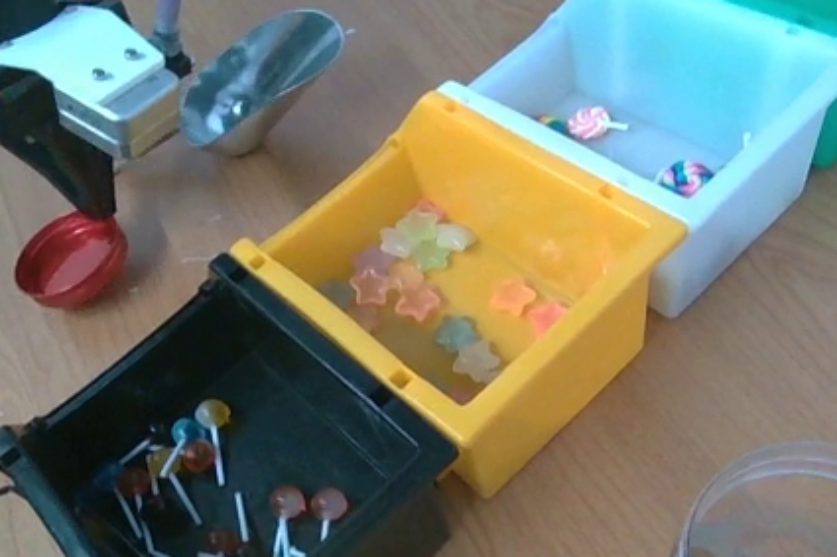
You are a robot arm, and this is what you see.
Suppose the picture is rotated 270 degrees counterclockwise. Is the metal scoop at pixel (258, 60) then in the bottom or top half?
Top.

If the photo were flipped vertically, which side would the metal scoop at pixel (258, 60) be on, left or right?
Left.

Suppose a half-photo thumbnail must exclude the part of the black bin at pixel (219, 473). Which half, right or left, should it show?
Right.

